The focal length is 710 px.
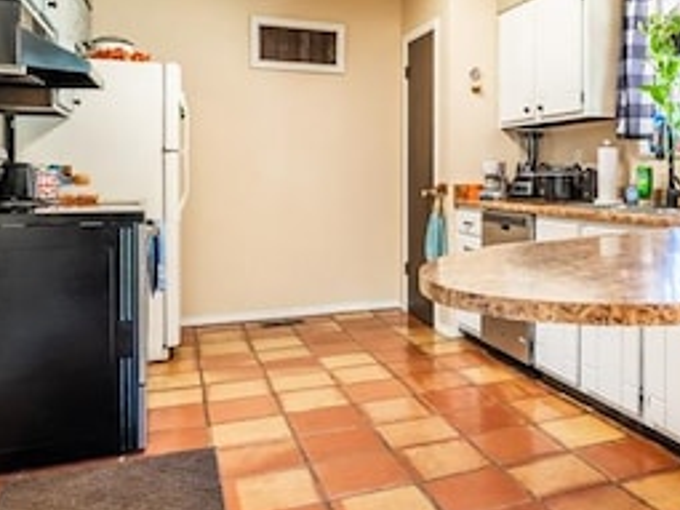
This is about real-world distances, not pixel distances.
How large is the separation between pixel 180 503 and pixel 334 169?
346 cm

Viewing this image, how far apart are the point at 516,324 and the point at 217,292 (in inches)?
187

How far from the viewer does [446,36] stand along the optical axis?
4751 millimetres

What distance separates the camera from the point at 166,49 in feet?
18.1

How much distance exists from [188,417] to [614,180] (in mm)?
2391

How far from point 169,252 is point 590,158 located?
2.53 meters

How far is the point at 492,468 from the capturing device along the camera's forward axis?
2.72 metres

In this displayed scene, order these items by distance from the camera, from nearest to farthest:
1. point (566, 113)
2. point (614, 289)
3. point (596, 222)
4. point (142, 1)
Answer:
point (614, 289) < point (596, 222) < point (566, 113) < point (142, 1)

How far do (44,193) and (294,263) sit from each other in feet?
7.14

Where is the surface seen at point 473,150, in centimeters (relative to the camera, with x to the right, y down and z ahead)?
(93, -72, 481)

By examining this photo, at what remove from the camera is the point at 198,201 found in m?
5.64

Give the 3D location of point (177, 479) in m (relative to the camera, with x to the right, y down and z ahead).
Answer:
(-0.52, 0.78, 2.97)

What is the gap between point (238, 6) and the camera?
18.2 ft

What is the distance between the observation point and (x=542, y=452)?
2806 mm

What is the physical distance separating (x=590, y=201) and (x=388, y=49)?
2549 millimetres

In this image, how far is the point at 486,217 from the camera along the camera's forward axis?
4.18 meters

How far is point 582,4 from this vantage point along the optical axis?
11.9 ft

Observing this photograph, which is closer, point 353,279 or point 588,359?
point 588,359

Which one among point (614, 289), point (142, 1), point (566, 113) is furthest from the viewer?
point (142, 1)

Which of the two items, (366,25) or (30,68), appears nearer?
(30,68)

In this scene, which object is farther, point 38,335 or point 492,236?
point 492,236

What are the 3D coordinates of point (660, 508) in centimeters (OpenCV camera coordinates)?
(105, 84, 226)

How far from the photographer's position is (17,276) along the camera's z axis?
3104 mm
